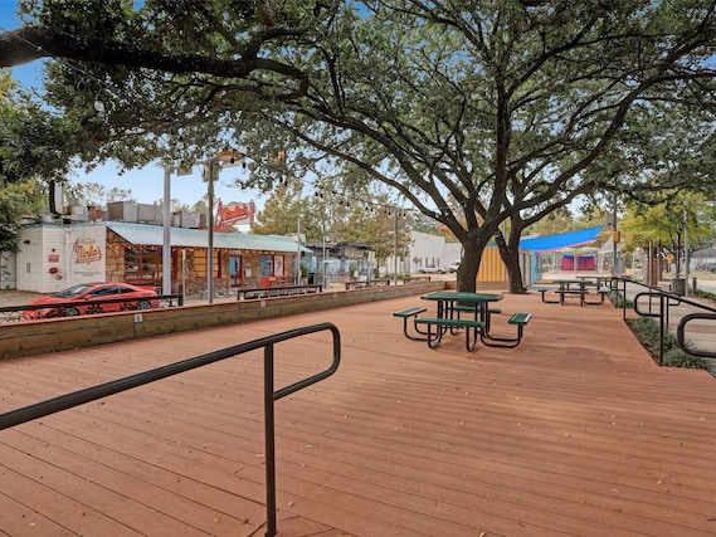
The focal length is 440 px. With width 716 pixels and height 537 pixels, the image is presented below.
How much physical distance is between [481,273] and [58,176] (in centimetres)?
1845

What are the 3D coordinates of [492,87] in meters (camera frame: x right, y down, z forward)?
(2.91, -3.90, 9.30)

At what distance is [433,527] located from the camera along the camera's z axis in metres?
2.18

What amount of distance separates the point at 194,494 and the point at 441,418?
2.01 metres

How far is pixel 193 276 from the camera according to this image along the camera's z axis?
72.5 ft

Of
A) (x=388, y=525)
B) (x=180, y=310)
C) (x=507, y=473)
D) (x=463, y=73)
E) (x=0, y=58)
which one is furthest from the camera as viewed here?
(x=463, y=73)

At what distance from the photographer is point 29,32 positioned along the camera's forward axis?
442 cm

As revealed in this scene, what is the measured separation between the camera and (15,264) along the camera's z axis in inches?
850

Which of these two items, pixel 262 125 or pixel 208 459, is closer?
pixel 208 459

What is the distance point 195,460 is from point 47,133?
6.84 metres

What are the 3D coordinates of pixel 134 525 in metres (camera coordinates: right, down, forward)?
(-1.14, 1.31, 2.28)

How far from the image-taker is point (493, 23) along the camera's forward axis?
7651 mm

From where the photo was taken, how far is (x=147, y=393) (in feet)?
14.9

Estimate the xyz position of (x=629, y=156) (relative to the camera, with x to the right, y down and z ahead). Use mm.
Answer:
(7180, -2955, 11237)

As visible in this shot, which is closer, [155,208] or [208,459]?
[208,459]

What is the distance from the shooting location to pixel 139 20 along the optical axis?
20.9 ft

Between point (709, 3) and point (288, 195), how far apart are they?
30673 mm

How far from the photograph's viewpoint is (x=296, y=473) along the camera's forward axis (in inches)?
109

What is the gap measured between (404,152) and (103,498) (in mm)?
9771

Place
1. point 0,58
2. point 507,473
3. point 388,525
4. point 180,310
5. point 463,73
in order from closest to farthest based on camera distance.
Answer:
point 388,525
point 507,473
point 0,58
point 180,310
point 463,73

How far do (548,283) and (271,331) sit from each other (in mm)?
16650

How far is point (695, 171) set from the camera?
34.5ft
